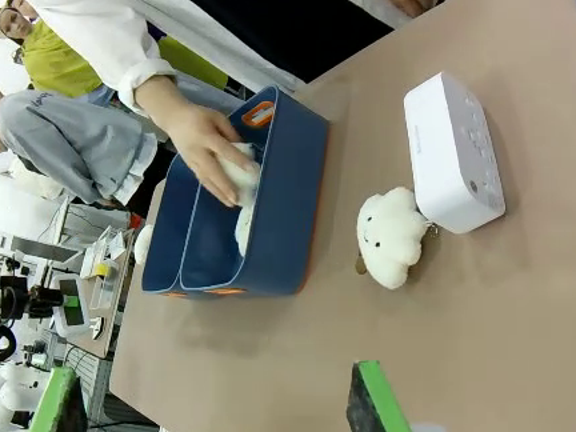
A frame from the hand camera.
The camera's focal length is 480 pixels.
A string stretched from the surface at (290, 203) to the surface at (302, 327) would measure 153 millimeters.
When the surface at (538, 364) and the surface at (455, 348) are compared by distance to the camera, the closer is the surface at (538, 364).
From the camera's viewpoint, the farther of the surface at (303, 80) and the surface at (394, 278) is the surface at (303, 80).
